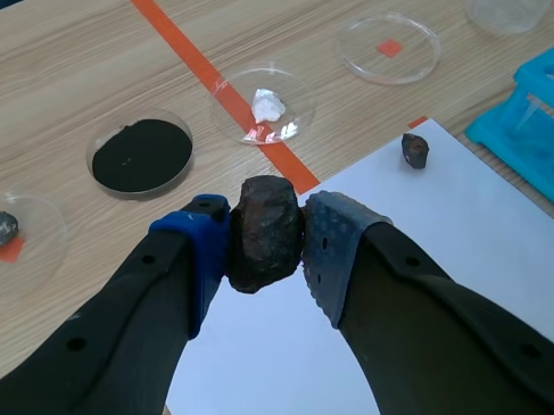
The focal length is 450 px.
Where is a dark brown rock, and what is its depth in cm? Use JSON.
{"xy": [264, 241], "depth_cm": 13.6}
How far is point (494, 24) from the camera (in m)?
0.42
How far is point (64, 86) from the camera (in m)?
0.42
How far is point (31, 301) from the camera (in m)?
0.31
